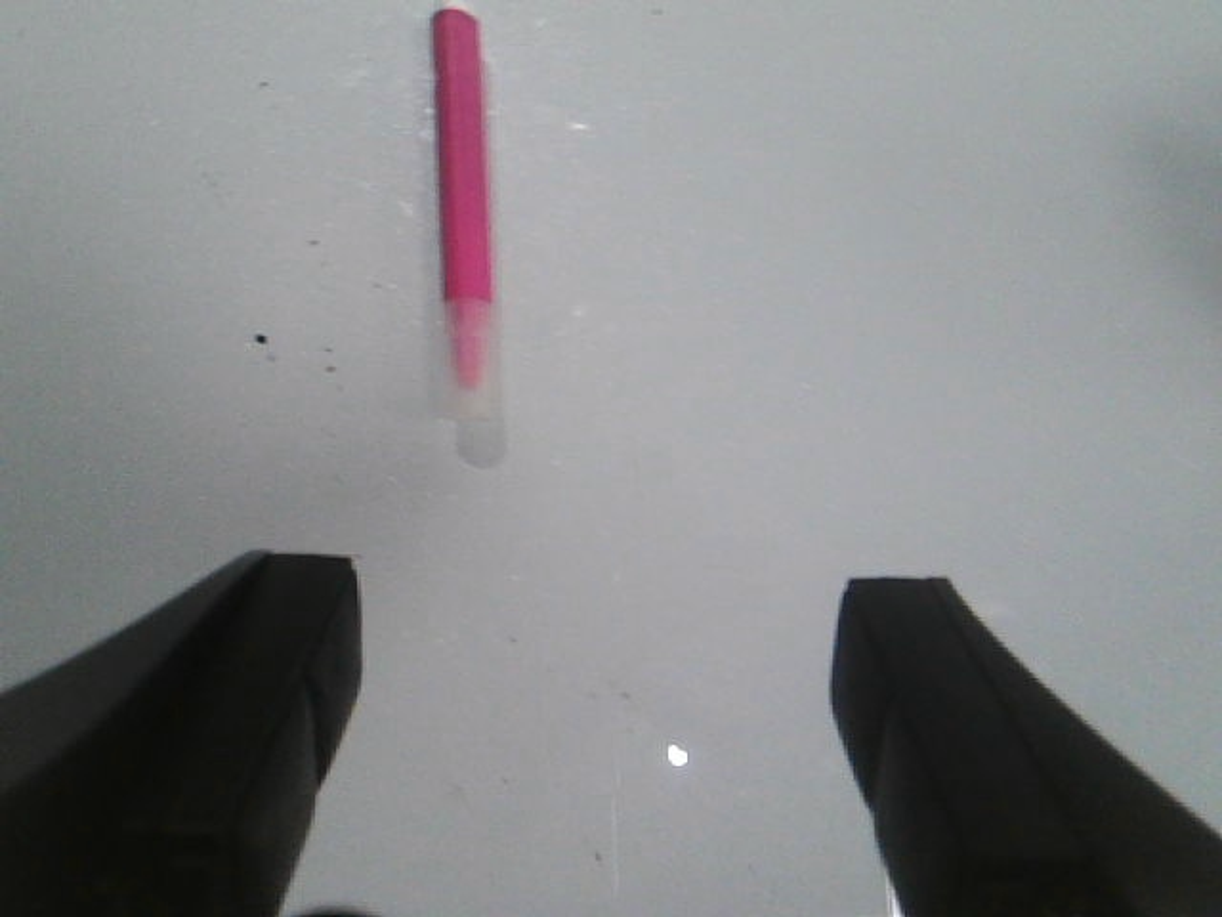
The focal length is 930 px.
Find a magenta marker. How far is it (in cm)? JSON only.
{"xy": [468, 295], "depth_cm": 28.7}
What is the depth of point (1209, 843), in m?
0.07
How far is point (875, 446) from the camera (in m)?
0.29
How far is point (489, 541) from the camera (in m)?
0.28
